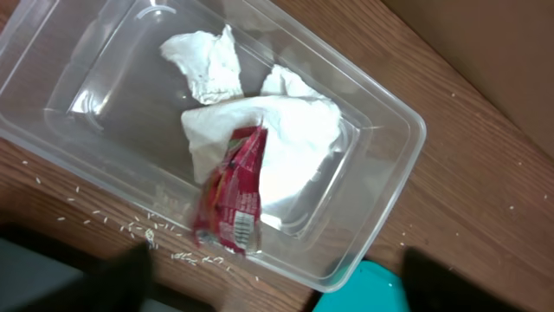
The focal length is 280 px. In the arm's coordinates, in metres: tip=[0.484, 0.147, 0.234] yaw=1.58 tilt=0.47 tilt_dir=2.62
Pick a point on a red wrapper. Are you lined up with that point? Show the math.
Red wrapper: pixel (226, 226)
Going straight down, the gripper lands at: (240, 200)
Gap right in the picture ≈ -0.009 m
Gap up in the picture ≈ -0.017 m
Picture right, in the arm's axes = (cos(yaw), sin(yaw)) = (cos(1.58), sin(1.58)) = (-0.009, 1.000)
Picture up, in the arm's axes = (-sin(yaw), cos(yaw)) = (-1.000, -0.009)
Move = gap right * picture right + gap up * picture up = -0.009 * (-0.009, 1.000) + (-0.017) * (-1.000, -0.009) = (0.017, -0.009) m
Goal = tip + move = (0.484, 0.147) + (0.017, -0.009) = (0.501, 0.138) m
Distance to move = sqrt(0.017^2 + (-0.009)^2) = 0.019 m
Lined up (within 0.02 m)? 0.019 < 0.02, so yes
